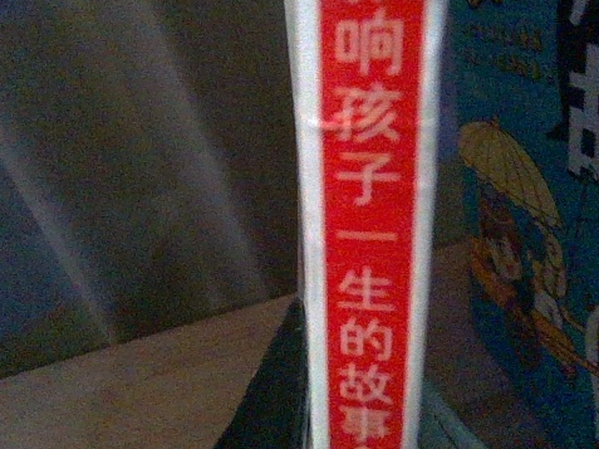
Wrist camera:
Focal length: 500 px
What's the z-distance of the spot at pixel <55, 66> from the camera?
Approximately 338 millimetres.
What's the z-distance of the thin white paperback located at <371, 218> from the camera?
Approximately 57 millimetres.
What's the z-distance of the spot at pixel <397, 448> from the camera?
Approximately 67 millimetres.
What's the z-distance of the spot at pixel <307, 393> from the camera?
Approximately 75 millimetres.
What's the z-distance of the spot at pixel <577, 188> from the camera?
Approximately 143 millimetres.
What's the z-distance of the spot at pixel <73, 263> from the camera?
Approximately 406 millimetres.
